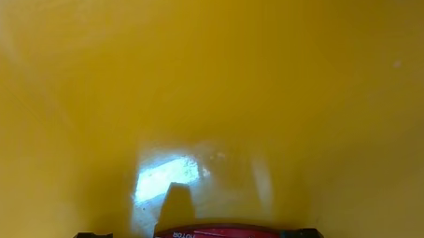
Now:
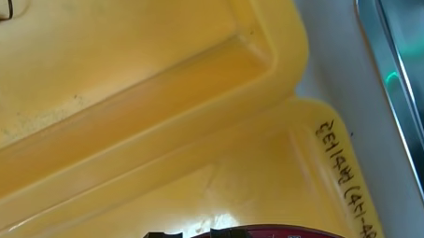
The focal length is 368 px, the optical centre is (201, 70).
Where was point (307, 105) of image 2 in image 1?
out of view
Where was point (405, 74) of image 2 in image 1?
out of view
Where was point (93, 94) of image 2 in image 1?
out of view
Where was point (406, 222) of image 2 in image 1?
out of view
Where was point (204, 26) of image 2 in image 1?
out of view
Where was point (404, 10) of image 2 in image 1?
out of view
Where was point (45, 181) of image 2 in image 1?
out of view
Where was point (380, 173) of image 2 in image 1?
out of view
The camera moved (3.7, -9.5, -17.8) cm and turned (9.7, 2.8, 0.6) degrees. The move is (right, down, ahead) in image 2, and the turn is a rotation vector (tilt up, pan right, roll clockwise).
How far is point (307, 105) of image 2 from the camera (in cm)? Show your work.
Same point in image 1: out of view, so can't triangulate
Estimated depth ≈ 16.8 cm
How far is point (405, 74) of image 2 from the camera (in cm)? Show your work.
Same point in image 1: out of view, so can't triangulate
Estimated depth ≈ 23.7 cm
